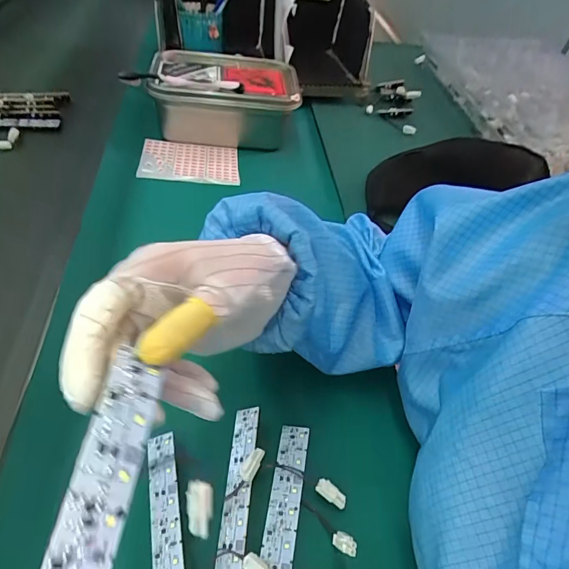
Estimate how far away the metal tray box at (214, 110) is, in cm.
65.0
